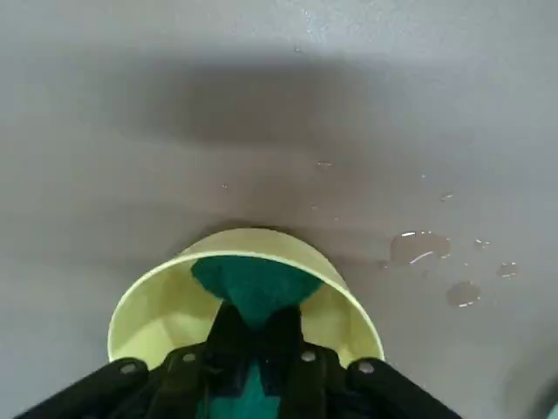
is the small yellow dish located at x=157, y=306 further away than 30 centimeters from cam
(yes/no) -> no
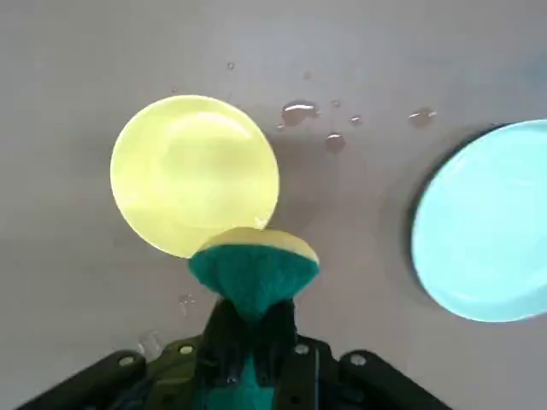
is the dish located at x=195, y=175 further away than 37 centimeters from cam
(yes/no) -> no
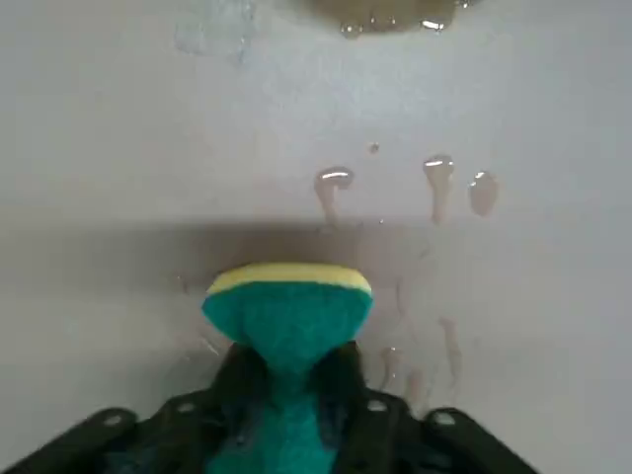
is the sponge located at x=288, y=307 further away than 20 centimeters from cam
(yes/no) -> no
